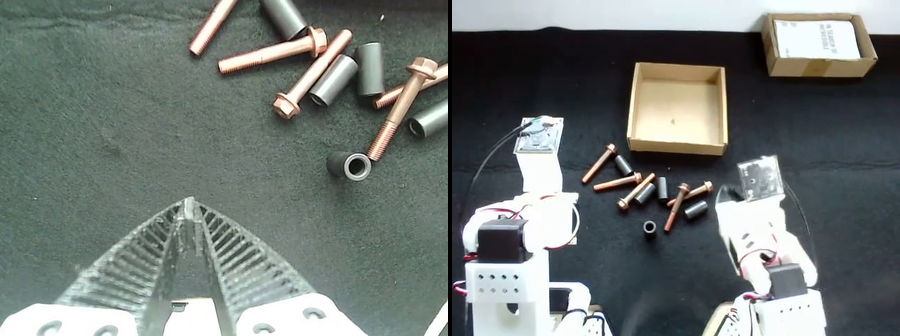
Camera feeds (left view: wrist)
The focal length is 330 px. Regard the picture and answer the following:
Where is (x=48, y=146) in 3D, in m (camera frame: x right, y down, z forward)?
(-0.125, -0.015, 0.237)

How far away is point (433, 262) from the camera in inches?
10.01

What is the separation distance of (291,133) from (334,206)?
0.209 feet

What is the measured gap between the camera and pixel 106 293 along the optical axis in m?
0.086

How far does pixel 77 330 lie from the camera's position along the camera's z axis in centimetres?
7.0

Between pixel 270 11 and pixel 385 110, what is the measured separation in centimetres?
10.9

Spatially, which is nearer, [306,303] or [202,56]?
[306,303]

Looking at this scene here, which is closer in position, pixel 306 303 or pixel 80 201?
pixel 306 303

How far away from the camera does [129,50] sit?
0.234m

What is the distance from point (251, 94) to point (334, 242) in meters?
0.125

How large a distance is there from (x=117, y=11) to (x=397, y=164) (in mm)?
229

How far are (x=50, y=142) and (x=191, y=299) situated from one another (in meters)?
0.152

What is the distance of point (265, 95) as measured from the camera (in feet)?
0.790

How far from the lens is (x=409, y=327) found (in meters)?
0.257

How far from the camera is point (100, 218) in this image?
243mm

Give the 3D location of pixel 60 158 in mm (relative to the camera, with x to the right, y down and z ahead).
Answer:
(-116, -6, 238)

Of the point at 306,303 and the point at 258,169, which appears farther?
the point at 258,169

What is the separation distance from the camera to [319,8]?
0.237m

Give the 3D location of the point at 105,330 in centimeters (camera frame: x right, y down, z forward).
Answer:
(-2.5, 3.5, 7.2)

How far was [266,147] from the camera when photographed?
24.3 cm

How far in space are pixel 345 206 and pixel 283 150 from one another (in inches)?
2.42
